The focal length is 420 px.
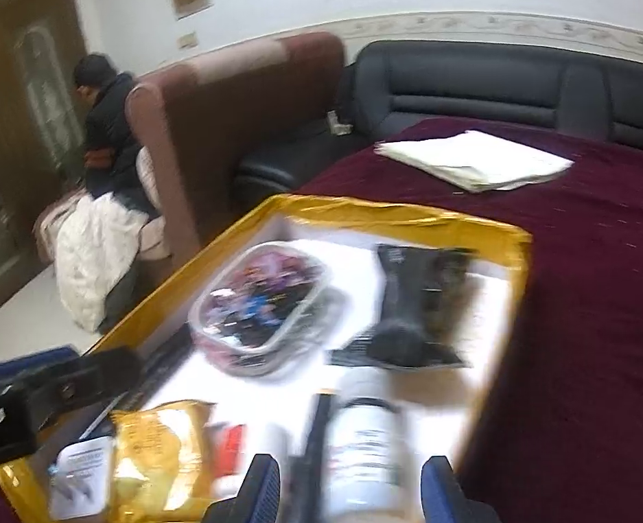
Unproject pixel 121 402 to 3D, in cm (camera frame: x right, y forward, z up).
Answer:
(-12.9, 23.7, -8.3)

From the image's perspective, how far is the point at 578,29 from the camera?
1.192 m

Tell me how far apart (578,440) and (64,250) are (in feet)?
6.136

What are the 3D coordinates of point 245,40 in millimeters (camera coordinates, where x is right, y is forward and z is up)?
(-412, 2025, 1206)

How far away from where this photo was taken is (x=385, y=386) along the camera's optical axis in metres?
0.191

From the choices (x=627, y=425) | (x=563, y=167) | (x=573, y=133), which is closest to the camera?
(x=627, y=425)

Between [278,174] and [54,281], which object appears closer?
[278,174]

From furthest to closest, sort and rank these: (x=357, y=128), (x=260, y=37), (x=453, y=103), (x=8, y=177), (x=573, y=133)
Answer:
(x=8, y=177) > (x=260, y=37) > (x=357, y=128) > (x=453, y=103) > (x=573, y=133)

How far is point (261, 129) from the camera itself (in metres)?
1.468

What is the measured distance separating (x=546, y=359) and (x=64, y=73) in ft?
10.762

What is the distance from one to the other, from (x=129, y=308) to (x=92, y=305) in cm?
16.9

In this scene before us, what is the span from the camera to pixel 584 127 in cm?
114.0

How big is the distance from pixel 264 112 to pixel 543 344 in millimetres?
1404

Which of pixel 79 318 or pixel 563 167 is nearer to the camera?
pixel 563 167

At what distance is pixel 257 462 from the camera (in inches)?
4.07

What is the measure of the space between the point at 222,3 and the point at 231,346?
231.5 cm

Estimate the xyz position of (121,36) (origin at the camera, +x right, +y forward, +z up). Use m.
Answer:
(-1.382, 2.415, 1.651)

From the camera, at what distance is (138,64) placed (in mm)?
2500

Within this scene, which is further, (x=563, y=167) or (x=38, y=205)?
(x=38, y=205)

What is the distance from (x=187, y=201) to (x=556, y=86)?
1262 millimetres

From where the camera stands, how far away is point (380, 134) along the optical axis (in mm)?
1517

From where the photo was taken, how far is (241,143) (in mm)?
1409

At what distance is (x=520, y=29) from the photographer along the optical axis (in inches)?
52.25
